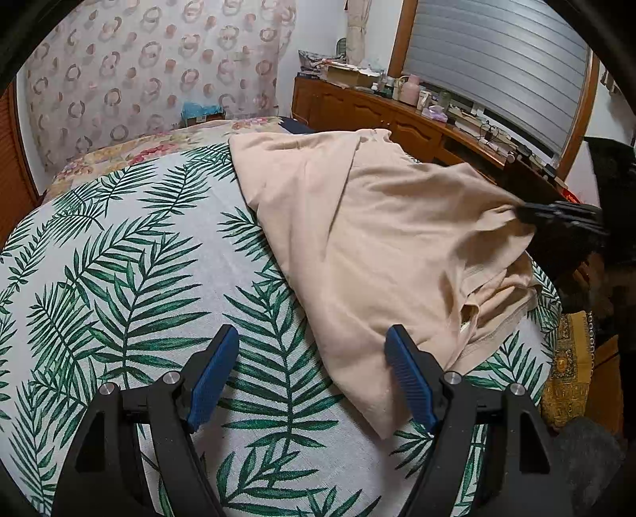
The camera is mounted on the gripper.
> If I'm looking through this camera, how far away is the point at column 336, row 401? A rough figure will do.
12cm.
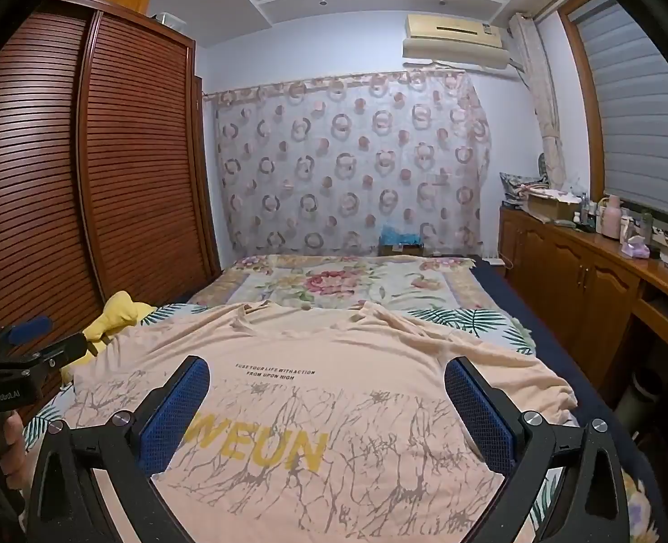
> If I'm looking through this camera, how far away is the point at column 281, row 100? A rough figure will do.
194cm.
